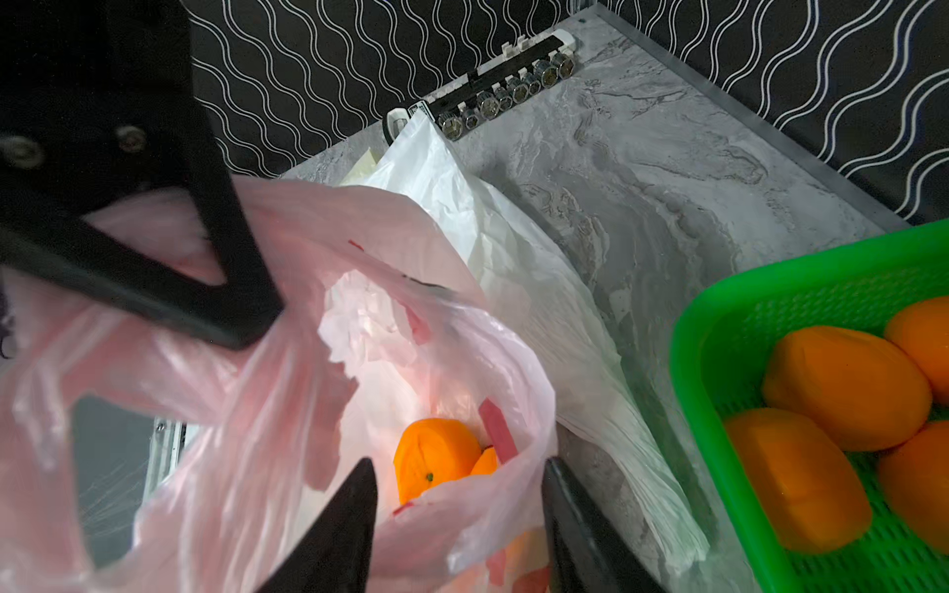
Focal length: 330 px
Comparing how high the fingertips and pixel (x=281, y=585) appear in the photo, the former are higher.
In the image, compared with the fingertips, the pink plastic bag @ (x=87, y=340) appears higher.
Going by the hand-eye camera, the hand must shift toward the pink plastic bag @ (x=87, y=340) up.
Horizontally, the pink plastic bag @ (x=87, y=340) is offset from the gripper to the left.
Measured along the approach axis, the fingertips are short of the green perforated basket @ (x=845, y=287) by 134 mm.
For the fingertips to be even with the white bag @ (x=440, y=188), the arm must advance 310 mm.
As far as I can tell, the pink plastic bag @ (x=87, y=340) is 73 mm from the camera.
